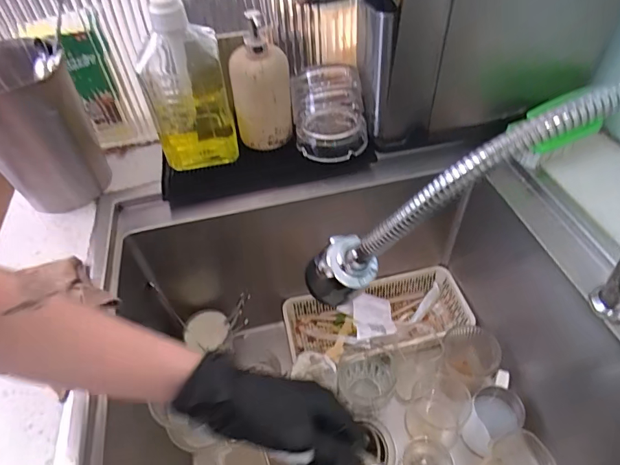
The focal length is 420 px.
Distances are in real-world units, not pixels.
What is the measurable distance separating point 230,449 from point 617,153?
653 mm

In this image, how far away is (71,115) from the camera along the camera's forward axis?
50.7 centimetres

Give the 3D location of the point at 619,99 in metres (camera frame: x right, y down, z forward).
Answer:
(0.167, -0.072, 0.227)

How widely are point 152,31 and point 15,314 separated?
14.82 inches

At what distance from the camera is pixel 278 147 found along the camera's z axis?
2.049ft

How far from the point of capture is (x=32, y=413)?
38.4 centimetres

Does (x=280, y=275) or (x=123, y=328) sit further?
(x=280, y=275)

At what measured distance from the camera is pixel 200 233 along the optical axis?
0.59 meters

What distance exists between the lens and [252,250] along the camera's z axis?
643 mm

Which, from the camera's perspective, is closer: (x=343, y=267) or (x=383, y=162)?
(x=343, y=267)

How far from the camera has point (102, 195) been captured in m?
0.58

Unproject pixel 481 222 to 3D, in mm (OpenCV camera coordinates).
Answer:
(300, -18, 740)

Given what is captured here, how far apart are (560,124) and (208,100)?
0.51 metres

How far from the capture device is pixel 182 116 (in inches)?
20.72

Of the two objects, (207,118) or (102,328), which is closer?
(102,328)

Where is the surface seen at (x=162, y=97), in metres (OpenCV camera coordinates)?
(-0.180, -0.165, 0.516)

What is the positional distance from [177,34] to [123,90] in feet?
0.49

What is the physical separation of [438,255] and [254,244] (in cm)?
33.3

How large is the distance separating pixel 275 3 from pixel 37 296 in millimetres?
479

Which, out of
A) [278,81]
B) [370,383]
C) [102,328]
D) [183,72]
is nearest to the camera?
[102,328]

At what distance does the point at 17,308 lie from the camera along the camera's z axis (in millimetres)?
294

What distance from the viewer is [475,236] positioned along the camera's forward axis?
75.4cm

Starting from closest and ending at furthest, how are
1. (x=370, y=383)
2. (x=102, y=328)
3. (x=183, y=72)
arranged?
1. (x=102, y=328)
2. (x=183, y=72)
3. (x=370, y=383)
